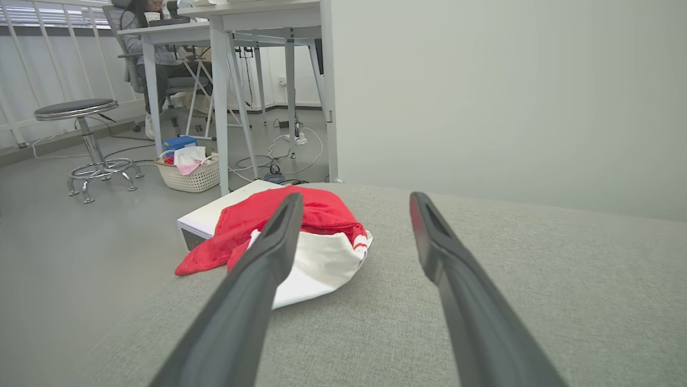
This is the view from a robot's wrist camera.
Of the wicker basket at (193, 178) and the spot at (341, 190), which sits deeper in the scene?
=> The wicker basket at (193, 178).
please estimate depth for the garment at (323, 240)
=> ~0.25 m.
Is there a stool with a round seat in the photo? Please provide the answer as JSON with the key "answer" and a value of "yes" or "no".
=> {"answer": "yes"}
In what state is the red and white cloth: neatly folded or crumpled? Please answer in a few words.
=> Crumpled
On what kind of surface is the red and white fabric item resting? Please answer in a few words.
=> A grey fabric-covered surface
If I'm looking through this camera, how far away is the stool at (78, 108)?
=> ~1.16 m.
